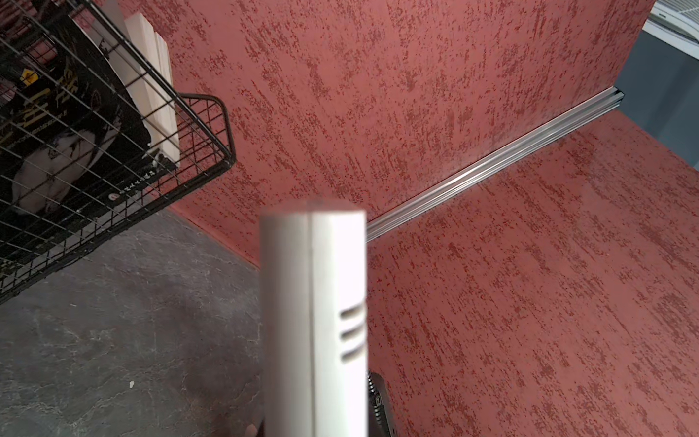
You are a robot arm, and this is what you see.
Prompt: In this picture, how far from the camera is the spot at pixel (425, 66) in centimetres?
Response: Approximately 57.0 cm.

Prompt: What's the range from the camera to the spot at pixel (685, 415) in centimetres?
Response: Approximately 59.8 cm.

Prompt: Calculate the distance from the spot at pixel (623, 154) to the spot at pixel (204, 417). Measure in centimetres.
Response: Approximately 96.8 cm.

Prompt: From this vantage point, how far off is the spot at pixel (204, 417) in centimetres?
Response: Approximately 41.1 cm.

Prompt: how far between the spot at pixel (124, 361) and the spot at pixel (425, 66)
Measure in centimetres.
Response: Approximately 57.8 cm.

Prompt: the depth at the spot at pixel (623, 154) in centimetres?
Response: Approximately 81.2 cm.

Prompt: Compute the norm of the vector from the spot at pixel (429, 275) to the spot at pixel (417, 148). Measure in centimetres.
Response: Approximately 28.5 cm.

